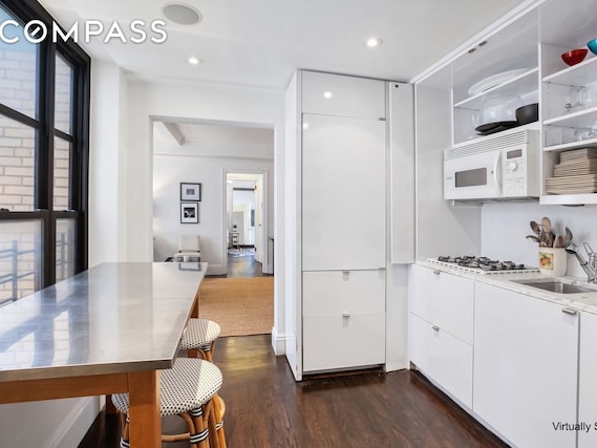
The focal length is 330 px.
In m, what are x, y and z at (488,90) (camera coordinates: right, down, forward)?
(1.26, -0.88, 2.14)

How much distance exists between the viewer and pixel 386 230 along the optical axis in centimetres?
265

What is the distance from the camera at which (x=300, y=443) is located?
1845 mm

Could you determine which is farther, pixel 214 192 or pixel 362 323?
pixel 214 192

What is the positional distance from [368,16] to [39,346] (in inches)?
79.7

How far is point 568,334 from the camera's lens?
1393mm

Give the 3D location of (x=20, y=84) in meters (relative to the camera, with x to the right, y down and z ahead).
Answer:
(-1.42, -0.71, 1.76)

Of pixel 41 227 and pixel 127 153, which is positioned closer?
pixel 41 227

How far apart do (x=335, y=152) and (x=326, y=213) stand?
48cm

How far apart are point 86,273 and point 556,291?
8.92 ft

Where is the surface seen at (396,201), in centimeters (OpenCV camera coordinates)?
(79, -18, 263)

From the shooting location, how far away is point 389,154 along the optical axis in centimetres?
264

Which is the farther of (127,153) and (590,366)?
(127,153)

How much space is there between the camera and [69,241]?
7.60 feet

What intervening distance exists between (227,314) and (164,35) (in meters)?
3.13

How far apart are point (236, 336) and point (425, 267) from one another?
6.81 ft

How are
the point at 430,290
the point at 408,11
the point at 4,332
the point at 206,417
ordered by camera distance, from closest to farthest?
the point at 4,332, the point at 206,417, the point at 408,11, the point at 430,290

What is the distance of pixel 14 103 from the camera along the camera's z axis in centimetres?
170

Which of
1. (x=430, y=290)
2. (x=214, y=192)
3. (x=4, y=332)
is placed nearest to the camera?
(x=4, y=332)

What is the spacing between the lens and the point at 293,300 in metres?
2.67

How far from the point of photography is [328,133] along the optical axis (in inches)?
100

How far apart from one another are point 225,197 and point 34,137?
5026mm

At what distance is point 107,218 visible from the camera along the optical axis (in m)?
2.49
